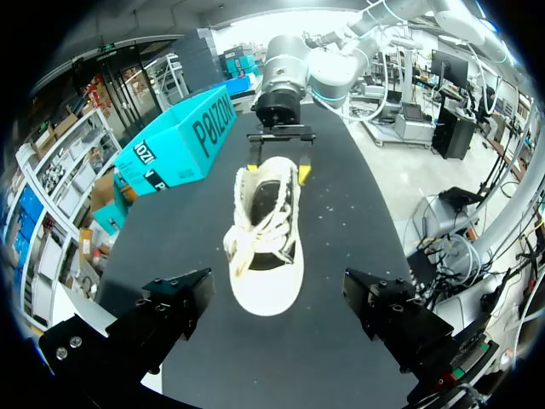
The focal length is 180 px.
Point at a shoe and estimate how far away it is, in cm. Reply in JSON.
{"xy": [261, 244], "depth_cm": 19.4}
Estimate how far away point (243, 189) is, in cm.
23.0
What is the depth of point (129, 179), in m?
0.403
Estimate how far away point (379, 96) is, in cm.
225.2
